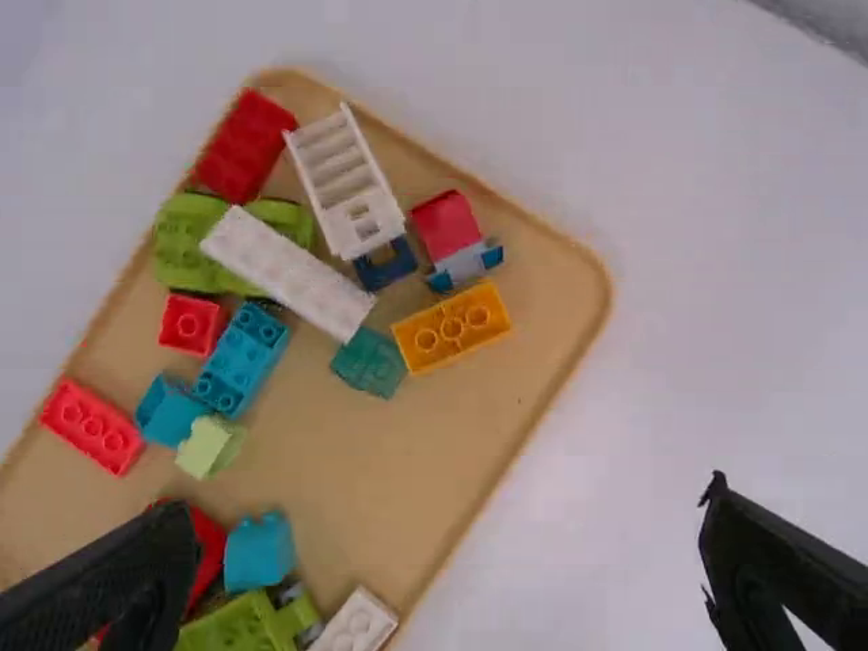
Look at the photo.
Suppose the red block seen at column 101, row 433 is slid to the right in the camera's view while the gripper stays still. Relative to the gripper, is the red block seen at column 101, row 433 moving toward it or away from it?
Answer: Toward it.
Compared with the red block seen at column 101, row 433, does the yellow plastic brick seen at column 471, row 319 have more room between it and the photo's top edge?
Answer: No.
Starting at the red block seen at column 101, row 433 in the picture, which horizontal direction leads away from the yellow plastic brick seen at column 471, row 319, right or left?
Answer: Left.
